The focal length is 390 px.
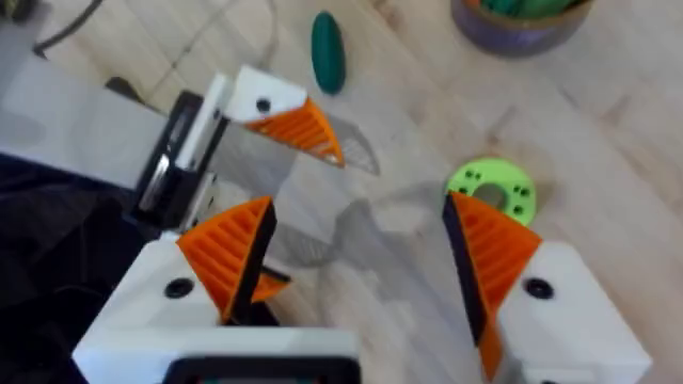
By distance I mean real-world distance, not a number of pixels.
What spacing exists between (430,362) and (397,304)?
72mm

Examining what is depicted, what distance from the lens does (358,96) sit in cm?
44.3

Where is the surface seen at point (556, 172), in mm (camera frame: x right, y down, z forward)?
(220, -15, 408)

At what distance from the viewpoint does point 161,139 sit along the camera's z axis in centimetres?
26.7

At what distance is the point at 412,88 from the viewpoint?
1.420 feet

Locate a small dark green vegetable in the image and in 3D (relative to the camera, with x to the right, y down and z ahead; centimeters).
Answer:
[328, 50], at (-1.9, -14.6, 41.8)

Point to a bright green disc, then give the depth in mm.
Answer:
(491,191), 414 mm

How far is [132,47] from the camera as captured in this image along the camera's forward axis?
1.611 feet

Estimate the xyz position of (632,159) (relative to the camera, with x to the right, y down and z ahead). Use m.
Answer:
(0.291, -0.027, 0.396)

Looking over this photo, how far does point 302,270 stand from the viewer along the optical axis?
0.458 metres

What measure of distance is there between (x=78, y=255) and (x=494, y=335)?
1.638 meters

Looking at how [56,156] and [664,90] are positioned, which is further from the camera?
[664,90]

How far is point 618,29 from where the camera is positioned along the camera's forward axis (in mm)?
398

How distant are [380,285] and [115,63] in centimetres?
43.1

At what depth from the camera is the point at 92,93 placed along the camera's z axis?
231 millimetres

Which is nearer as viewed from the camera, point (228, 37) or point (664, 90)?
point (664, 90)

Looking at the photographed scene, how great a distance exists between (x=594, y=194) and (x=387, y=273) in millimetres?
231

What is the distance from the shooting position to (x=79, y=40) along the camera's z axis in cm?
50.4

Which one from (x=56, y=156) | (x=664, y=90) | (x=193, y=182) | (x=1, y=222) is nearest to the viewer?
(x=56, y=156)
